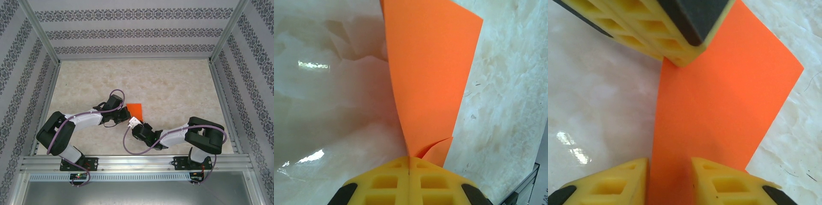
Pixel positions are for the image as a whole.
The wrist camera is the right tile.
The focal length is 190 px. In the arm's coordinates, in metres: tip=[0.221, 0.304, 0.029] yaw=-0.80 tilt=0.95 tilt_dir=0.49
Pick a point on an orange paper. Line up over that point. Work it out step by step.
Orange paper: pixel (726, 93)
Spot straight below the gripper: (660, 168)
Gap right in the image ≈ 0.049 m
Gap up in the image ≈ 0.052 m
Image right, in the arm's axes = (cos(yaw), sin(yaw)) = (cos(-0.80), sin(-0.80)) = (0.697, -0.717)
Image up, in the arm's axes = (-sin(yaw), cos(yaw)) = (0.717, 0.697)
Move = gap right × image right + gap up × image up = 0.049 × (0.697, -0.717) + 0.052 × (0.717, 0.697) = (0.071, 0.001) m
Goal = tip + move = (0.221, 0.304) + (0.071, 0.001) = (0.292, 0.305) m
Distance to move = √(0.071² + 0.001²) = 0.071 m
Lined up before the move (within 0.02 m)? 0.071 ≥ 0.02, so no
